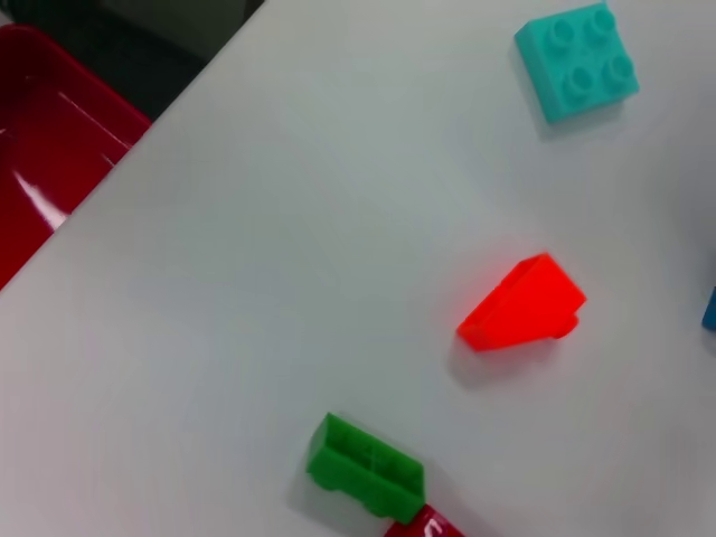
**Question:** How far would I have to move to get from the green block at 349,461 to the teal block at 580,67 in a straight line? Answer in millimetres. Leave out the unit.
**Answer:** 140

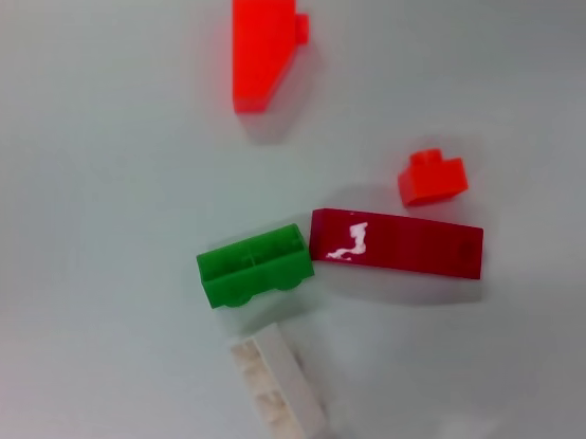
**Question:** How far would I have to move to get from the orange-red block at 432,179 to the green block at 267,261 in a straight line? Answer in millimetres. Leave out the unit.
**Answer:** 52

